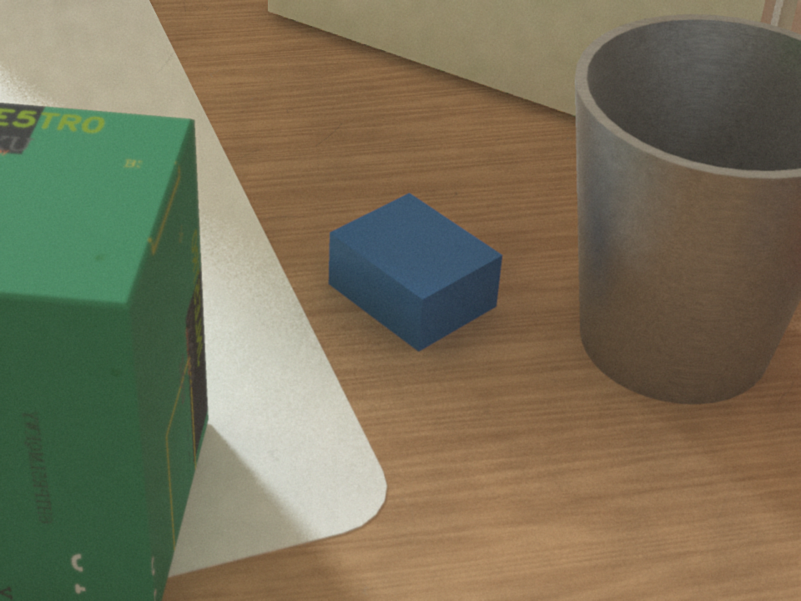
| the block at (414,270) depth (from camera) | 425 millimeters |
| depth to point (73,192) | 315 millimeters |
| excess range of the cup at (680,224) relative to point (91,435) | 58 millimeters |
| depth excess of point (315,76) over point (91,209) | 230 millimeters |
